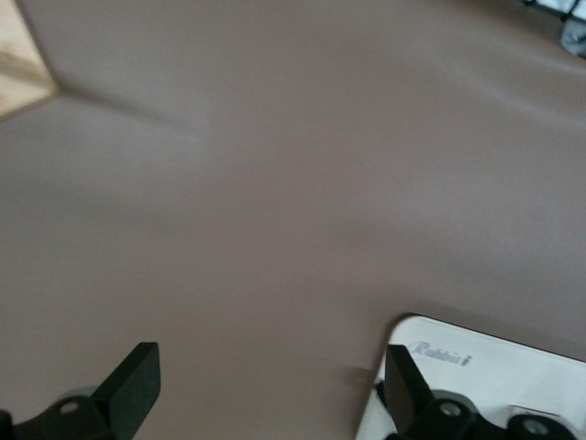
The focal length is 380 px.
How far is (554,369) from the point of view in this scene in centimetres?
50.7

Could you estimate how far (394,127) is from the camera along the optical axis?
0.48m

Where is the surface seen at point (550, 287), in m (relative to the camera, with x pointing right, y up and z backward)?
(0.340, -0.089, -0.499)

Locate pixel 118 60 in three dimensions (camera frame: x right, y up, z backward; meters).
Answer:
(-0.212, 0.193, -0.464)

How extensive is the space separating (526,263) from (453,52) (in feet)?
0.94

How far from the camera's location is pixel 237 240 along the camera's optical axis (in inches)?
19.20

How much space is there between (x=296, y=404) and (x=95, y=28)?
538 millimetres

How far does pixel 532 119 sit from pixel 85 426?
0.55 metres

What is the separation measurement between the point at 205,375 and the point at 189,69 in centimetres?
38.9

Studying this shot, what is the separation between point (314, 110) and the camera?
0.47 meters

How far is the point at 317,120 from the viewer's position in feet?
1.55

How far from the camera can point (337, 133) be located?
0.48 meters

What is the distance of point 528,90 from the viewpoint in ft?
1.55

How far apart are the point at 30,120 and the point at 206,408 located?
1.408 ft

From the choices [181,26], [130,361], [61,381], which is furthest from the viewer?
[61,381]

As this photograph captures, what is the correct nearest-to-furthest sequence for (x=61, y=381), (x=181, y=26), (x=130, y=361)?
(x=130, y=361) < (x=181, y=26) < (x=61, y=381)

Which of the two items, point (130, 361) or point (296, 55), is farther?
point (296, 55)

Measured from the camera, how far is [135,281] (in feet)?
1.61

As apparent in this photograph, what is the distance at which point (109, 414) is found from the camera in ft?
0.37

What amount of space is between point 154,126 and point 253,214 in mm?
163

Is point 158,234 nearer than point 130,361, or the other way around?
point 130,361

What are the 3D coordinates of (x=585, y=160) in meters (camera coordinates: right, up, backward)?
(0.374, 0.077, -0.482)

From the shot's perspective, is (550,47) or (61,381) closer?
(550,47)
